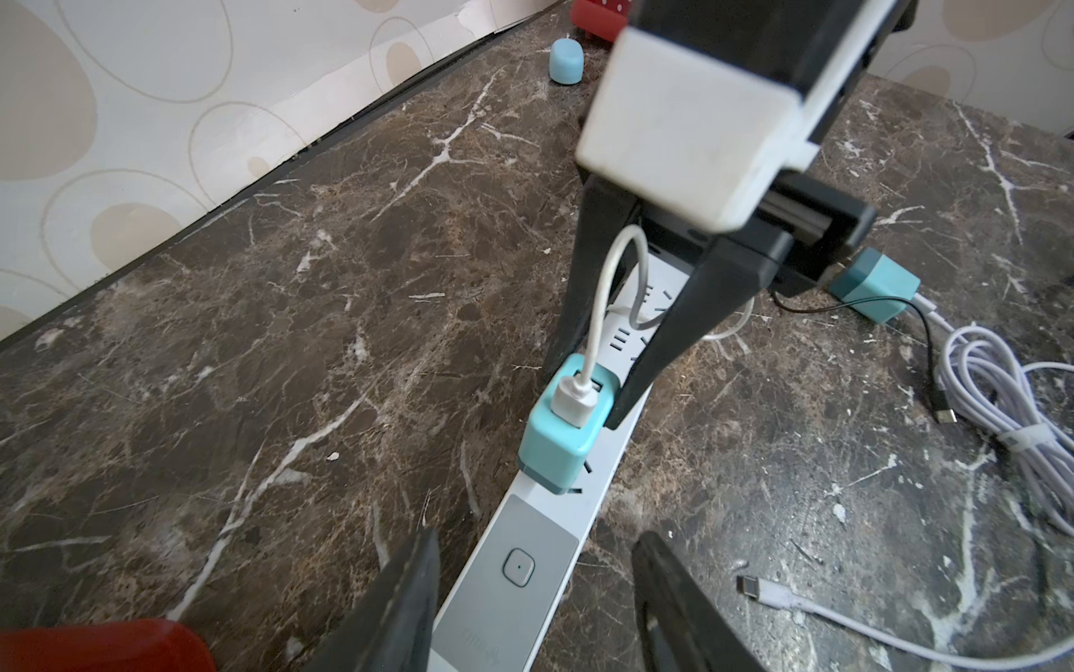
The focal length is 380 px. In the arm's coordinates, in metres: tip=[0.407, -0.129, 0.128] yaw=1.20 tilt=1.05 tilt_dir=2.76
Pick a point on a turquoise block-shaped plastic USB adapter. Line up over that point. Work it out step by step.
Turquoise block-shaped plastic USB adapter: at (557, 444)
Where the gripper would land: (527, 571)
Gap right in the picture ≈ 0.010 m
Gap up in the picture ≈ 0.034 m
Picture right, in the arm's axes = (cos(yaw), sin(yaw)) = (cos(1.20), sin(1.20)) = (0.362, 0.932)
Picture up, in the arm's axes = (-sin(yaw), cos(yaw)) = (-0.932, 0.362)
Move = gap right × picture right + gap up × picture up = 0.010 × (0.362, 0.932) + 0.034 × (-0.932, 0.362) = (-0.028, 0.022) m
Goal = tip + move = (0.407, -0.129) + (-0.028, 0.022) = (0.379, -0.107) m
Distance to move = √((-0.028)² + 0.022²) = 0.036 m
Lined up before moving (within 0.02 m)? 0.036 ≥ 0.02, so no
